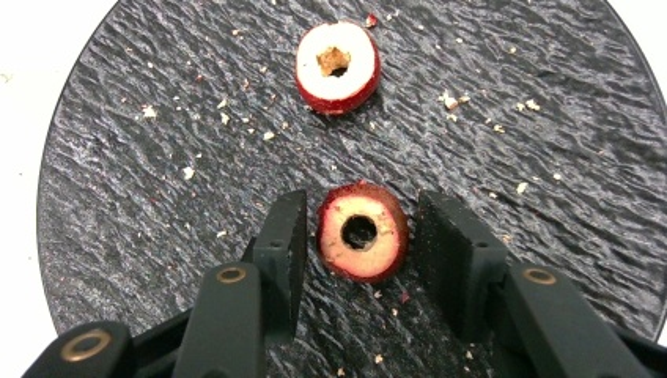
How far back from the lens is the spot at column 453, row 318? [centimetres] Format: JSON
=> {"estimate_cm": 7.7}
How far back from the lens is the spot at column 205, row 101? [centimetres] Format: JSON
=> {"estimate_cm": 13.3}
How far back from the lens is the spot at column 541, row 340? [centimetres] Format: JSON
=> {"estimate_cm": 5.1}
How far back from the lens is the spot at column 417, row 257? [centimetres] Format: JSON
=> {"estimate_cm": 10.8}
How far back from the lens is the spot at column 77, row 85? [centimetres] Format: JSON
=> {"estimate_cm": 13.0}
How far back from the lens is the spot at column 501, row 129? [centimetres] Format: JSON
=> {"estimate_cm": 11.2}
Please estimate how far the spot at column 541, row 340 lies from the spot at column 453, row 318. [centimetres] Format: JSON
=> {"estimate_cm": 2.7}
